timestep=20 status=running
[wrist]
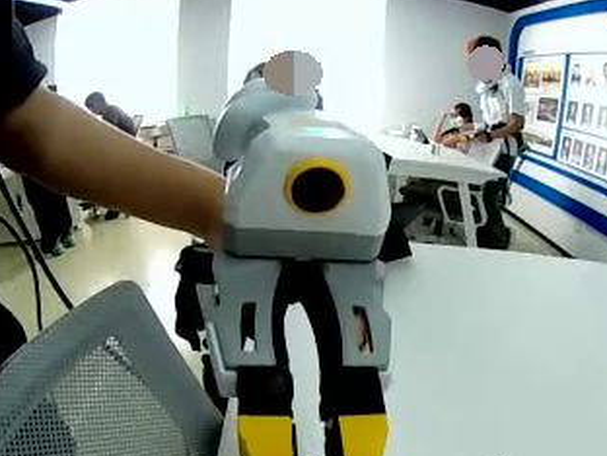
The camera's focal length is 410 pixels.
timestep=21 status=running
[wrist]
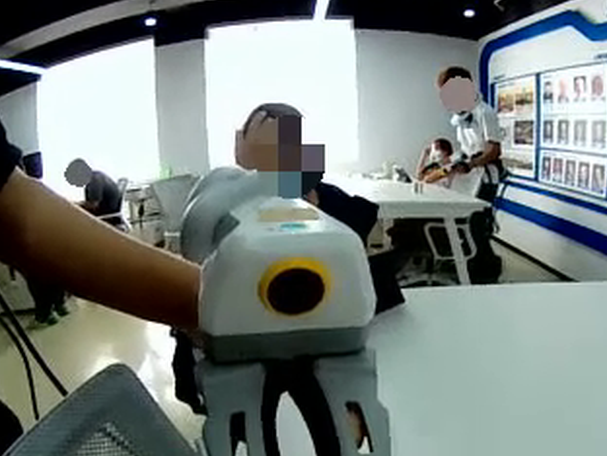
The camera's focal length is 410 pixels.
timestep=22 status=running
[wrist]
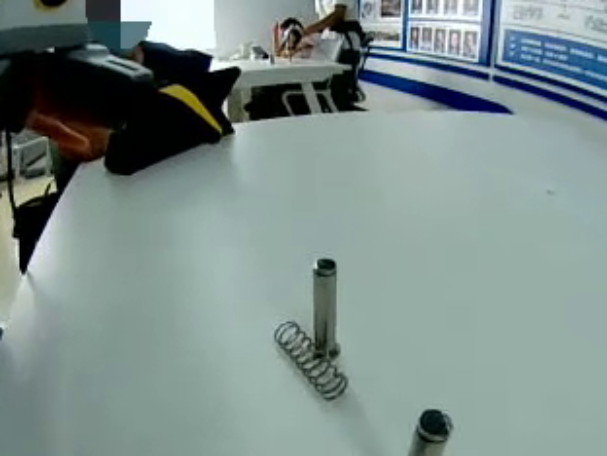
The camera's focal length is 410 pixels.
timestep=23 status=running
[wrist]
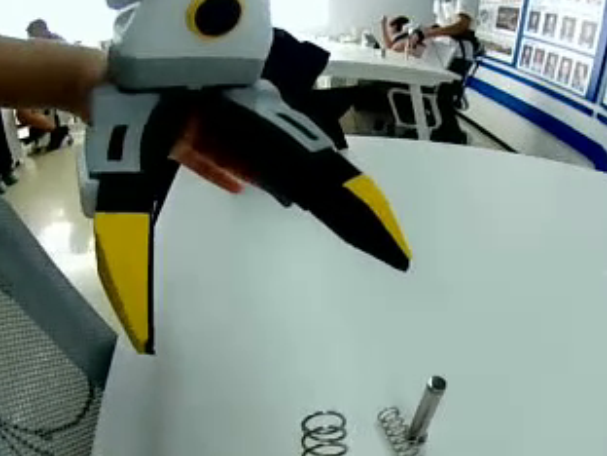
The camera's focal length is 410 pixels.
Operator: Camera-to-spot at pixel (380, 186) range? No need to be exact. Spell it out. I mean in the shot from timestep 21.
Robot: ten feet
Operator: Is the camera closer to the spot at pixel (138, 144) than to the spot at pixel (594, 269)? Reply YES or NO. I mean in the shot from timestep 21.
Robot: NO
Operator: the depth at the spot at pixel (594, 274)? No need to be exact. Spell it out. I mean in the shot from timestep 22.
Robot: one foot
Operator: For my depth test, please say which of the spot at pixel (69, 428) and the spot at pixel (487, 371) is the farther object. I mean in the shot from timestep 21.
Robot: the spot at pixel (487, 371)
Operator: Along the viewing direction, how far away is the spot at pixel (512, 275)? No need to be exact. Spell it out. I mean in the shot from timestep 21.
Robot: eleven feet
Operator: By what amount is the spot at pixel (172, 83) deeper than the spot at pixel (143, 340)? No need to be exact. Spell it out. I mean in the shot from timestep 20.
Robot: thirteen feet
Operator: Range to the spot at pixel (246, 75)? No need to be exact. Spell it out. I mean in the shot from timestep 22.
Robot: seven feet
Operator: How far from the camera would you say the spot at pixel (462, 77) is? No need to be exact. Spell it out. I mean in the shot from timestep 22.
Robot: ten feet
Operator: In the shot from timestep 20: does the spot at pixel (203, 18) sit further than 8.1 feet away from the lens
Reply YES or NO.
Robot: YES
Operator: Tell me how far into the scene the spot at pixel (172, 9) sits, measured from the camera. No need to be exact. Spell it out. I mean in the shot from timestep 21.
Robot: thirteen feet
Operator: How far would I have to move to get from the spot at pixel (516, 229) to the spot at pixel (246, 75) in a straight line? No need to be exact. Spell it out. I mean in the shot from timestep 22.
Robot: six feet
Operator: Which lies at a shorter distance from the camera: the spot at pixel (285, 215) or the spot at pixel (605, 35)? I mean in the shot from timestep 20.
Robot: the spot at pixel (285, 215)
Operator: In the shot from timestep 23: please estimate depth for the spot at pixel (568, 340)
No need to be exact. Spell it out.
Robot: one foot
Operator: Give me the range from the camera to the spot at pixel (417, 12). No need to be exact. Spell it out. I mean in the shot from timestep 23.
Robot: thirteen feet
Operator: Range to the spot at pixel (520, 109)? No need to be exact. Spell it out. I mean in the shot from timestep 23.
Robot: ten feet
